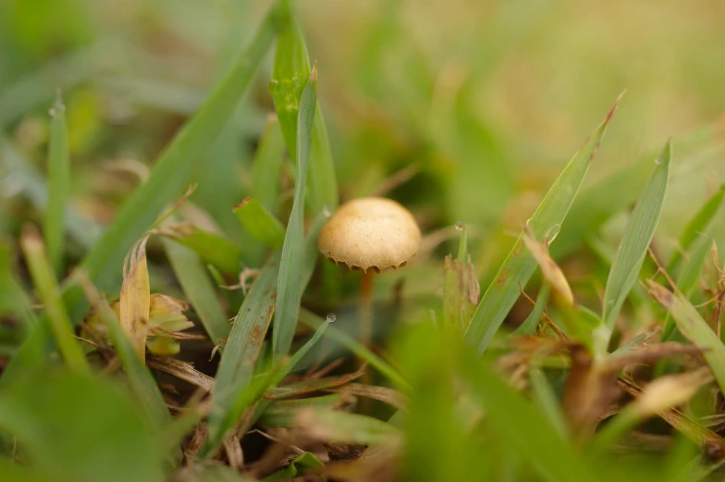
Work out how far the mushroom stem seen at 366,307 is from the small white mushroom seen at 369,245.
approximately 2 cm
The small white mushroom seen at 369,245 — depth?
approximately 11 cm
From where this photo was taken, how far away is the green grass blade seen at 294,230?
approximately 12 cm
